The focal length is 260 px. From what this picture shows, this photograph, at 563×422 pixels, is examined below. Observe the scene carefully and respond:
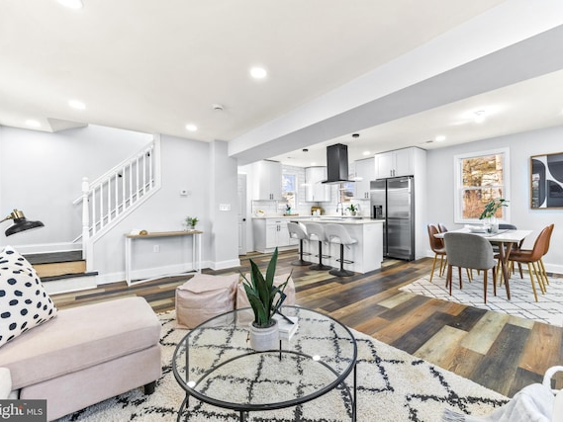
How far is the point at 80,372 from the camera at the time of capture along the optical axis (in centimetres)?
143

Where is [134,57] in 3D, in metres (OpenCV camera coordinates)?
(-1.28, -1.34, 2.34)

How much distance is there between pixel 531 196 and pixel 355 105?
4162 millimetres

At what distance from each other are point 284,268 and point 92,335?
11.9 ft

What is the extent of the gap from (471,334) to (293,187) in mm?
6299

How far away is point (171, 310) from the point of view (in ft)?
9.77

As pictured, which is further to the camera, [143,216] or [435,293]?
[143,216]

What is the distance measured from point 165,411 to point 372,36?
2876mm

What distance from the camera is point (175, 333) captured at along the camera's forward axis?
7.94 ft

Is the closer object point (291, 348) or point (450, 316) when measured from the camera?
point (291, 348)

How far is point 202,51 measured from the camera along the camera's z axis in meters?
2.24

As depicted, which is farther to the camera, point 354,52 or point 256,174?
point 256,174

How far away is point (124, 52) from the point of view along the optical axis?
2272mm

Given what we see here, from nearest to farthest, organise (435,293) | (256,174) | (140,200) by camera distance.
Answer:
(435,293) → (140,200) → (256,174)

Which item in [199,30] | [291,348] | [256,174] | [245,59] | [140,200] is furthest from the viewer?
[256,174]

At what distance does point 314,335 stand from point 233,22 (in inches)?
87.4

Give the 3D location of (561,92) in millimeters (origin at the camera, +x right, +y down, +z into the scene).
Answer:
(3299, -1398, 2880)

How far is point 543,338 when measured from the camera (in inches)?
83.4

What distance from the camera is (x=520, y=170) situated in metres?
4.50

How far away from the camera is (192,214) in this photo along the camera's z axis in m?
5.06

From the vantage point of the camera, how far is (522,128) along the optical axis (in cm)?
425

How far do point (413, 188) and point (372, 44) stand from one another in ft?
13.3

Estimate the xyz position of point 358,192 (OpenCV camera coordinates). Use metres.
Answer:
(2.11, -0.51, 6.95)
